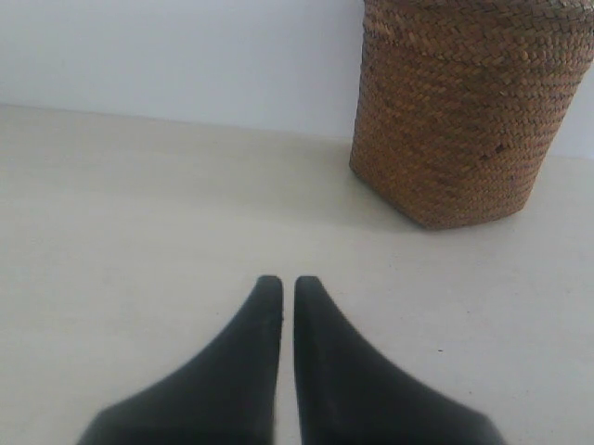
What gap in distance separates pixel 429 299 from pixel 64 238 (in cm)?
33.2

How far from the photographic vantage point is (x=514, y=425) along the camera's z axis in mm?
306

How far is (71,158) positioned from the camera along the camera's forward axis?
1.790 ft

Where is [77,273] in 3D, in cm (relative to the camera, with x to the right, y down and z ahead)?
(-18.2, 6.0, 38.4)

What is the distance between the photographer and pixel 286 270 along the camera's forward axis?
0.414 metres

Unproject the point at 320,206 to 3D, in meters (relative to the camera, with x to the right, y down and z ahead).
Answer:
(0.029, 0.005, 0.515)

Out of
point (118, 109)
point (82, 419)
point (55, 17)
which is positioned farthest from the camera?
point (118, 109)

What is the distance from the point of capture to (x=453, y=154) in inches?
17.82

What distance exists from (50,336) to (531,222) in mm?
498

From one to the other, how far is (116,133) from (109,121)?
3.7 centimetres

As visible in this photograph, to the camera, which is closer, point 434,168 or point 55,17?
point 434,168

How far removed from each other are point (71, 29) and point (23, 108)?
0.472 feet

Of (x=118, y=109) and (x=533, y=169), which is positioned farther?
(x=118, y=109)

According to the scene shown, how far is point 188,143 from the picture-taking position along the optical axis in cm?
61.2

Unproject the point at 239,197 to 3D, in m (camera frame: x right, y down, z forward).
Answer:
(-0.062, -0.005, 0.512)

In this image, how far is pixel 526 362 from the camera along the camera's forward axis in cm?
35.3

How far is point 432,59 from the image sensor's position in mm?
418

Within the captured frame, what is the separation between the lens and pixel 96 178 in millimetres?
514

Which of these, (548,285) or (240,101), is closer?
(548,285)

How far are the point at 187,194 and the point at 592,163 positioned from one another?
60.1 centimetres

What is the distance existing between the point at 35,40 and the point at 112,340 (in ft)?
1.484

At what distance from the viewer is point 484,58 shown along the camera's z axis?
0.401 m

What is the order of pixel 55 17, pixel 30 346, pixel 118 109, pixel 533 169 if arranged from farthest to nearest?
pixel 118 109, pixel 55 17, pixel 533 169, pixel 30 346
